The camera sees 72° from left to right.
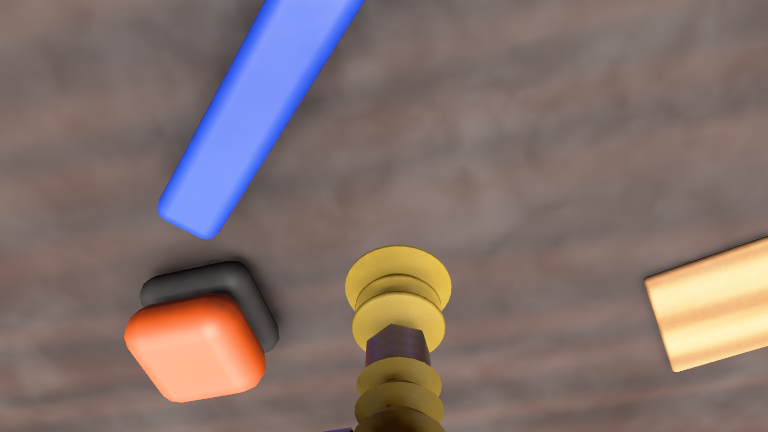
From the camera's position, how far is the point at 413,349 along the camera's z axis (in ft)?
0.329

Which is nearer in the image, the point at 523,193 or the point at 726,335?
the point at 523,193

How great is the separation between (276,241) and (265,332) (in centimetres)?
4.5

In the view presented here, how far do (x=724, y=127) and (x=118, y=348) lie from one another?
303mm

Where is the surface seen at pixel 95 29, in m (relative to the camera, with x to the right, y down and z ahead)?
(-0.105, -0.068, 0.191)

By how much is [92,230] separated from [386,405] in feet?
0.659

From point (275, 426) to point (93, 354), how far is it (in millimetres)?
109

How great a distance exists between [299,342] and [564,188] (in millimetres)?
152

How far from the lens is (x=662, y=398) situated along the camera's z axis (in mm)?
293

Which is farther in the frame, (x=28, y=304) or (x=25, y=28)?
(x=28, y=304)

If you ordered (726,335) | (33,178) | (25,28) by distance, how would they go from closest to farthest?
(25,28) → (33,178) → (726,335)

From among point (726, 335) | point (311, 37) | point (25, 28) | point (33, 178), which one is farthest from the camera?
point (726, 335)

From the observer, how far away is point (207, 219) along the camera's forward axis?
0.666 feet

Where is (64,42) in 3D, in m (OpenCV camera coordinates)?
(-0.117, -0.064, 0.193)

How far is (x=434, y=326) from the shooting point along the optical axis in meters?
0.110

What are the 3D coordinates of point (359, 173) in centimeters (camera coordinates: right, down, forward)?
(-1.0, -1.8, 22.0)

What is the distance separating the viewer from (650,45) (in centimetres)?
19.0

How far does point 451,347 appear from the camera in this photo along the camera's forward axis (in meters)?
0.275

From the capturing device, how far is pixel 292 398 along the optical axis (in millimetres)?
299

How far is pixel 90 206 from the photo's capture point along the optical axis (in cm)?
23.2

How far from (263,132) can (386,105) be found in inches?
1.96

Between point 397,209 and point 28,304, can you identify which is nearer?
point 397,209

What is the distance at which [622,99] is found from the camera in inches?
7.92
